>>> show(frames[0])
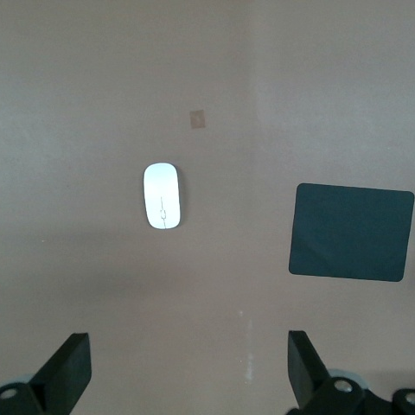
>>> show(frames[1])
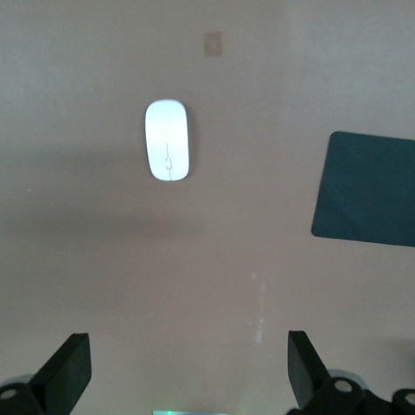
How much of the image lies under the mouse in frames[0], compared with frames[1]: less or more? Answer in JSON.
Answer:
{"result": "less"}
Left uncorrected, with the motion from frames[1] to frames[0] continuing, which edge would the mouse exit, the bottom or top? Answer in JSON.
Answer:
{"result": "bottom"}
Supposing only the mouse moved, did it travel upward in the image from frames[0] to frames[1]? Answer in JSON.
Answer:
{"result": "yes"}
